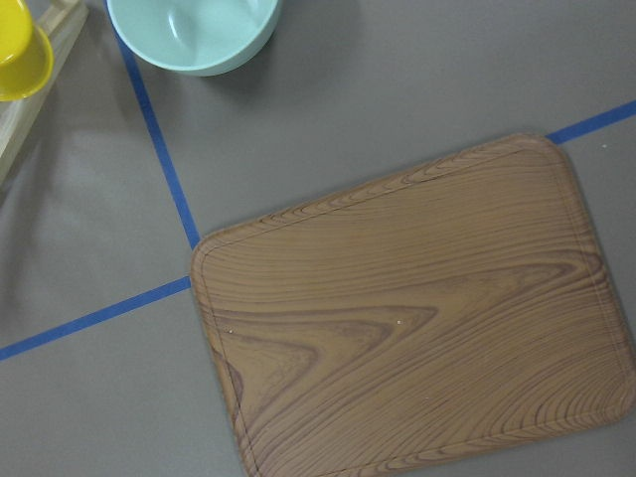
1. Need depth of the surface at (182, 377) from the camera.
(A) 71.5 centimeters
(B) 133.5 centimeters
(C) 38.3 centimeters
C
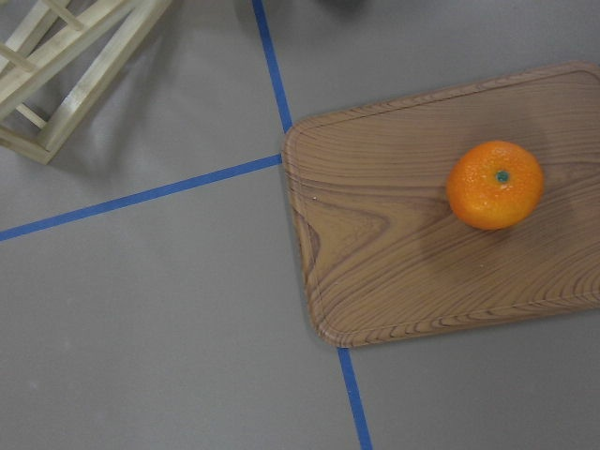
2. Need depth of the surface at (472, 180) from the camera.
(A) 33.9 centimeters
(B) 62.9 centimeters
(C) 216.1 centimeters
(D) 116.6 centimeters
A
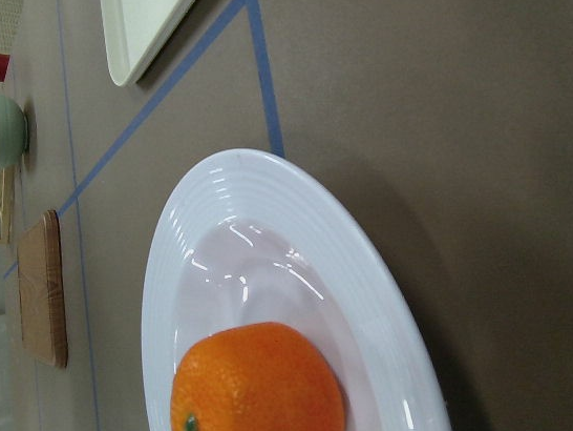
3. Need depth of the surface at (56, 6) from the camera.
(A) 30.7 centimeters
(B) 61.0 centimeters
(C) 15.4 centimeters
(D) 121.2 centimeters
B
